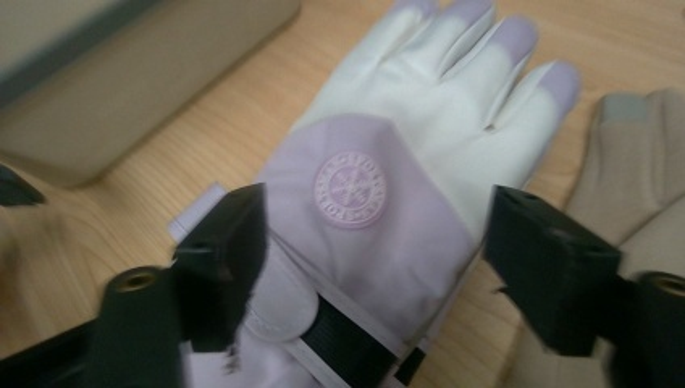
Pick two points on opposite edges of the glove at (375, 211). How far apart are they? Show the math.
Physical span ≈ 9.0 cm
Edges: (277, 151), (466, 267)
Span in the image = √((466 - 277)² + (267 - 151)²) = 222 px
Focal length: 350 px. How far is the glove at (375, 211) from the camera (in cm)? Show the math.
Depth = focal length · physical span / span in the image = 350 · 9.0 / 222 = 14.2 cm
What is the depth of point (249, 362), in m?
0.116
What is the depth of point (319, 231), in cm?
12.6
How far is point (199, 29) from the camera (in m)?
0.238
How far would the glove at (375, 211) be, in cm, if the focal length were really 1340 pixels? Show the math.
Depth = focal length · physical span / span in the image = 1340 · 9.0 / 222 = 54.3 cm
